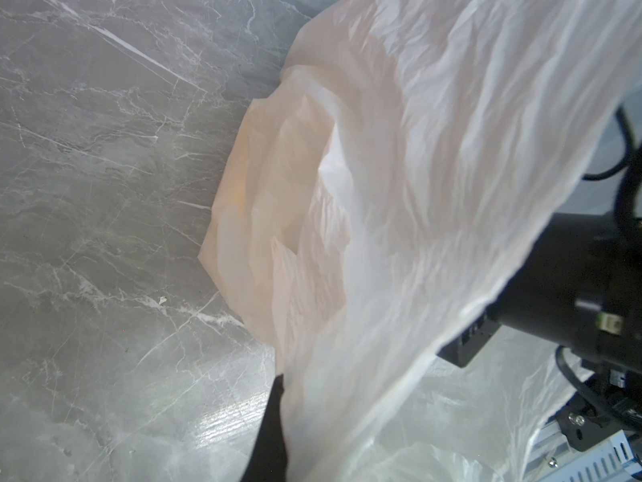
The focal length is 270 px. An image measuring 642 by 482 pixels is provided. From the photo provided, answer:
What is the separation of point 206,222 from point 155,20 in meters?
0.21

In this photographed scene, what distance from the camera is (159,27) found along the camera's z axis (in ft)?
0.88

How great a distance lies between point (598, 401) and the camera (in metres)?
0.33

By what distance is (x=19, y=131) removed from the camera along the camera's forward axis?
0.22 m

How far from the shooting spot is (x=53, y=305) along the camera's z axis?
8.56 inches

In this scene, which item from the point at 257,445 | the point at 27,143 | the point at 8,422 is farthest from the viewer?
the point at 27,143

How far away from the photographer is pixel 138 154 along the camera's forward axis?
24.9cm

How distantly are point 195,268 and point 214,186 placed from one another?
0.260ft

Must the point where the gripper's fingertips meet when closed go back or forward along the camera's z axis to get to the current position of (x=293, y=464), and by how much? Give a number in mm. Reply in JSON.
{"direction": "back", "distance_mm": 31}

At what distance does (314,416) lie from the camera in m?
0.07

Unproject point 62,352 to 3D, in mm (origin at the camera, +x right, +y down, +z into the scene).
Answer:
(-231, 93, 216)

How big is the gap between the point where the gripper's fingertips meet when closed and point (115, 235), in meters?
0.24

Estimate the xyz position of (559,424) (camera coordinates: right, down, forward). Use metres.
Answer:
(0.254, 0.185, 0.327)

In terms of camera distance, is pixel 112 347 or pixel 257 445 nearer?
pixel 257 445

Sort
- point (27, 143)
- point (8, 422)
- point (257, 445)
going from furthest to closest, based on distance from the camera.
point (27, 143) → point (8, 422) → point (257, 445)

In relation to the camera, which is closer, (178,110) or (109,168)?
(109,168)

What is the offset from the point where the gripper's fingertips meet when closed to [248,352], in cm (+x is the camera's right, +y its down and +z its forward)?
(-6.0, 5.2, 16.1)

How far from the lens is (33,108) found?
0.749ft

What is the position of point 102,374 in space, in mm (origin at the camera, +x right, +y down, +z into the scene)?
(-197, 112, 223)

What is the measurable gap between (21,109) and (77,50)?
7.7cm

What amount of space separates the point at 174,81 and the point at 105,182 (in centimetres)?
12.1

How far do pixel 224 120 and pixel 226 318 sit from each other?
19.1cm

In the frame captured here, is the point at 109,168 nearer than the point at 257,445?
No

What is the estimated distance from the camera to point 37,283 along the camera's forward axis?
0.708 feet

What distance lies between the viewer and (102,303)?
0.23 m

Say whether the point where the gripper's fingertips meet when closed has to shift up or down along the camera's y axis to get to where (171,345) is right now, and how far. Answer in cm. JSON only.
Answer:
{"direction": "down", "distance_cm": 4.2}

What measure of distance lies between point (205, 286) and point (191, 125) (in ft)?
0.51
